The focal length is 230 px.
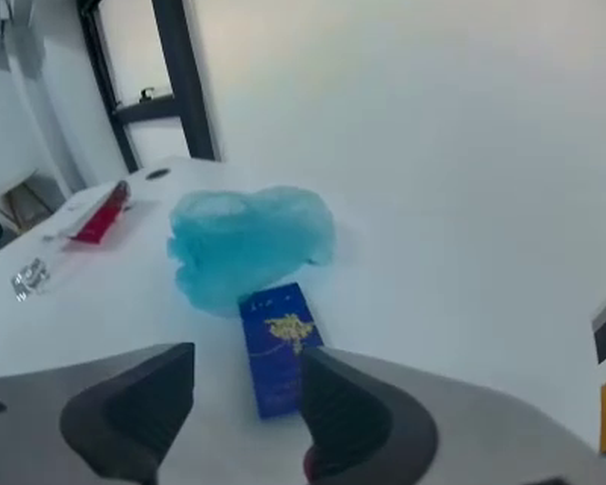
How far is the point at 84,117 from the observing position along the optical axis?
0.904 m

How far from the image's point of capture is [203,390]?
0.140 meters

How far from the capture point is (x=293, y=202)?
0.717ft

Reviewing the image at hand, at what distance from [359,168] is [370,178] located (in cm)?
4.1

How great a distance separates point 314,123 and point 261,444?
2.381 feet

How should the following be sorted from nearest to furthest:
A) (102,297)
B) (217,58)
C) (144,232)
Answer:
1. (102,297)
2. (144,232)
3. (217,58)

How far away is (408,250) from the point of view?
25.4cm

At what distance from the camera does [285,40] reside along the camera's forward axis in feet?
1.709

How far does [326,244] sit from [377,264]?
59 mm

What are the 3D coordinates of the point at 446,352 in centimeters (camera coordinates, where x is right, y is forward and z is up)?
(11.8, 16.9, -8.6)

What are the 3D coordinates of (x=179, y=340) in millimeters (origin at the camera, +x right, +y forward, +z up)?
(-102, 168, -86)

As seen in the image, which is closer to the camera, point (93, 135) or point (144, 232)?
point (144, 232)

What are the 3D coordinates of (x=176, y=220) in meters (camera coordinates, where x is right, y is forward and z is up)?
(-0.122, 0.198, 0.021)

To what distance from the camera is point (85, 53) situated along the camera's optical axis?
734 mm

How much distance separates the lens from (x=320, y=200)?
234 mm

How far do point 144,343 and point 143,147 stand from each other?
1540 mm

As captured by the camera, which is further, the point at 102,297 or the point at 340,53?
the point at 340,53

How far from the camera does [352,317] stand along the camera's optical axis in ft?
0.634

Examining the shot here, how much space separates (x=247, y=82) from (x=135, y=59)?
761 mm

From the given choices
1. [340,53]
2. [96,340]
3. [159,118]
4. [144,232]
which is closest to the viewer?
[96,340]

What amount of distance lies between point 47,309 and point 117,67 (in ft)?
4.916

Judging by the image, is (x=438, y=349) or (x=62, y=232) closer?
(x=438, y=349)

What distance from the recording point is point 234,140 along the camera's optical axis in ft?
2.740
